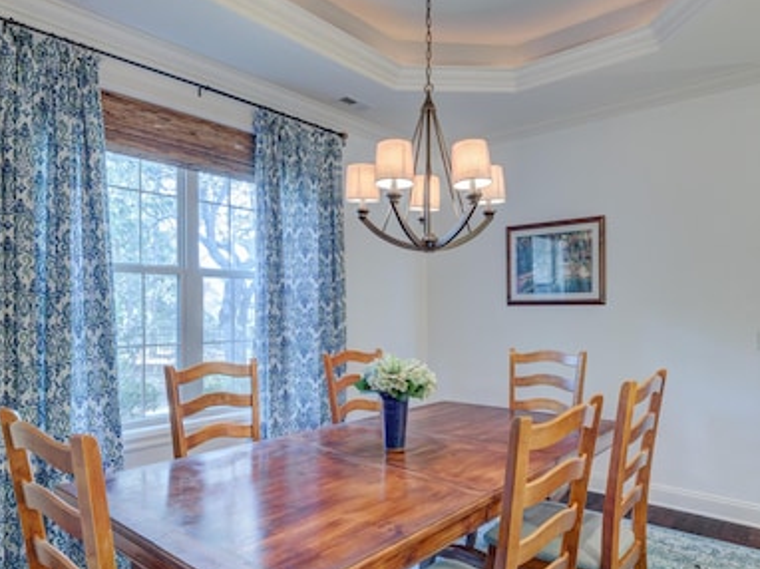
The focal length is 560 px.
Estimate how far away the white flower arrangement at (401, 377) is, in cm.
205.3
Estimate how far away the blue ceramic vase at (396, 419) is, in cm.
209.4
